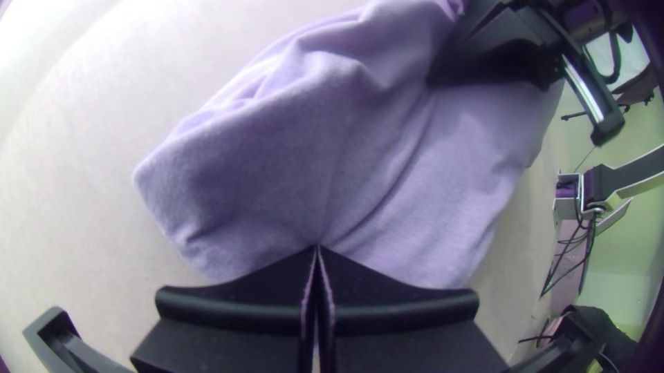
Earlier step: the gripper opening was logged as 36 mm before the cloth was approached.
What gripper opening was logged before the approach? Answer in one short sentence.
The logged gripper opening was 36 mm.
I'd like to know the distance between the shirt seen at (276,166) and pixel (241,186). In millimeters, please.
16
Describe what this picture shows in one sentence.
Black gripper jaws are at a crumpled lavender cloth on a pale surface, with another dark gripper touching the cloth at the upper right.
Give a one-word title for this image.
Folding
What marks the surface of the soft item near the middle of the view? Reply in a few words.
Creases and folds
